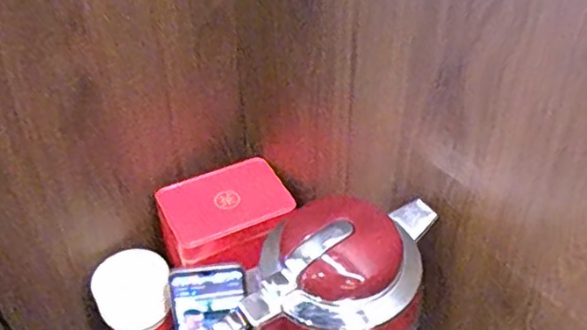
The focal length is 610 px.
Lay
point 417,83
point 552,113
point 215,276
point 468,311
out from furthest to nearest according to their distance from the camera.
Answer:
point 215,276 > point 468,311 > point 417,83 > point 552,113

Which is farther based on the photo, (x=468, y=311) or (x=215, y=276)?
(x=215, y=276)

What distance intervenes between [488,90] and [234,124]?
342 millimetres

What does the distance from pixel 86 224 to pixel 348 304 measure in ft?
1.238

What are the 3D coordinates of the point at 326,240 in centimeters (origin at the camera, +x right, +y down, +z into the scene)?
(2.4, 5.3, 42.8)

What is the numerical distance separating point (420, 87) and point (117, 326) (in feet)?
1.399

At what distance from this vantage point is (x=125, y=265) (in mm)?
686

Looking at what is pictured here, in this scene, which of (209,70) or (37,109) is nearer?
(37,109)

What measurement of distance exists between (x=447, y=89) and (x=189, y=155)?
34.0cm

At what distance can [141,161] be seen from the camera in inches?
26.01

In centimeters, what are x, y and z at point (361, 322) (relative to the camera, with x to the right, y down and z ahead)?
(4.7, 10.7, 41.1)

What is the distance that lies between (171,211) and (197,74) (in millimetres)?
149

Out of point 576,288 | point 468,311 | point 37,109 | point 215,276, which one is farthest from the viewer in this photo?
point 215,276

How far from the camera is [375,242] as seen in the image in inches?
16.85

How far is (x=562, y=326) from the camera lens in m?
0.426

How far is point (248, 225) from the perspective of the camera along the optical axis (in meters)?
0.640

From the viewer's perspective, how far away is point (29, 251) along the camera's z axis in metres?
0.671

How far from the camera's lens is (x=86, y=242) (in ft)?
2.287

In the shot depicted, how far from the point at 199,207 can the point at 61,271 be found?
182mm

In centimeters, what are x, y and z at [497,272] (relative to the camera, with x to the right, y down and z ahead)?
(15.9, 8.4, 46.4)

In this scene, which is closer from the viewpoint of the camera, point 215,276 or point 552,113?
point 552,113

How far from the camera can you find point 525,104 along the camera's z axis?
37.1cm

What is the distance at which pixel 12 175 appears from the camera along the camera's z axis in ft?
2.000
